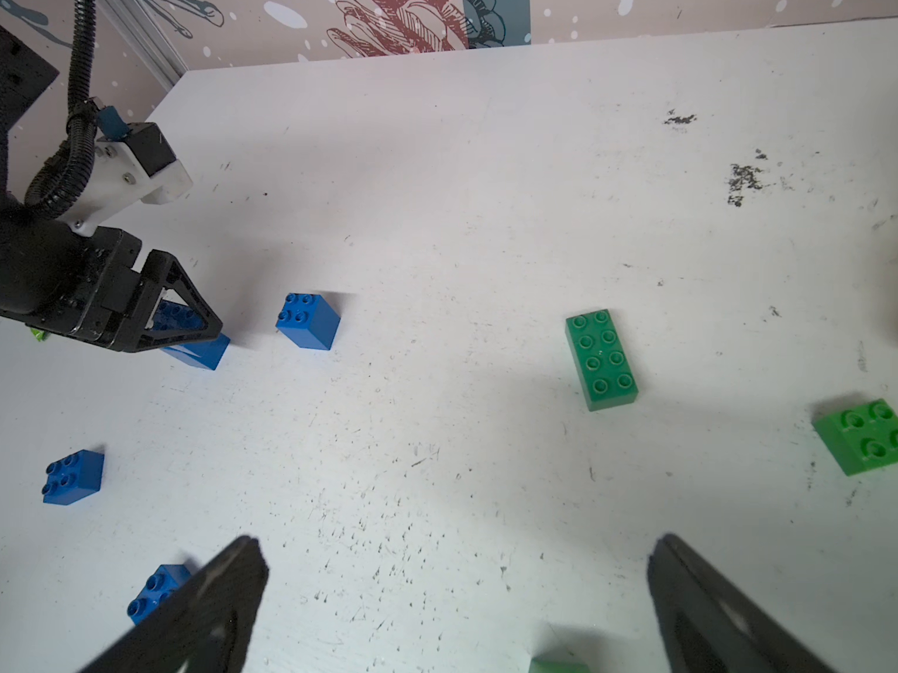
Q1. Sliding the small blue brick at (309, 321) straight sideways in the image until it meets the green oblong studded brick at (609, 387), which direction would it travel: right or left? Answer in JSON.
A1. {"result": "right"}

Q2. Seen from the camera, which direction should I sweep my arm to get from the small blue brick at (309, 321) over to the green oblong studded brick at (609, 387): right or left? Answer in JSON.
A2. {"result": "right"}

